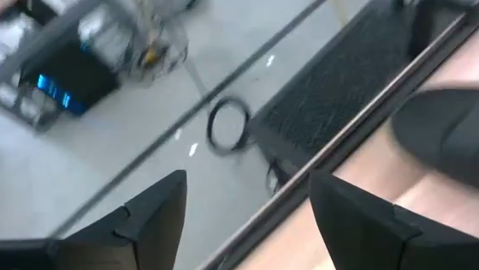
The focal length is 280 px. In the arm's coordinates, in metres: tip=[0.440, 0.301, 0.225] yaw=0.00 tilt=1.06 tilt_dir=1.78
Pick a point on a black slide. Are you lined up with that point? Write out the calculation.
Black slide: at (444, 121)
Going straight down, the gripper lands: below the image
Gap right in the image ≈ 0.141 m
Gap up in the image ≈ 0.106 m
Image right, in the arm's axes = (cos(yaw), sin(yaw)) = (cos(0.00), sin(0.00)) = (1.000, 0.000)
Image up, in the arm's axes = (-sin(yaw), cos(yaw)) = (0.000, 1.000)
Move = gap right · image right + gap up · image up = 0.141 · (1.000, 0.000) + 0.106 · (0.000, 1.000) = (0.141, 0.106) m
Target = tip + move = (0.440, 0.301) + (0.141, 0.106) = (0.581, 0.407) m
Distance to move = √(0.141² + 0.106²) = 0.176 m
Lined up (within 0.02 m)? 0.176 ≥ 0.02, so no
